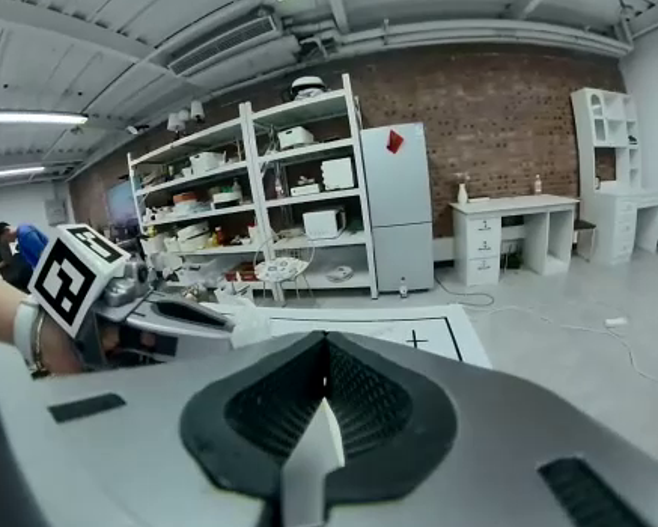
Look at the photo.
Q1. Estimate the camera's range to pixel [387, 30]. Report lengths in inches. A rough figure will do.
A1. 56 in or so.

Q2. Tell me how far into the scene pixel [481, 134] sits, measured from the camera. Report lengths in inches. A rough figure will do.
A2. Somewhere near 76 in.

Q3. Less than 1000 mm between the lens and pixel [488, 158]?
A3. Nope.

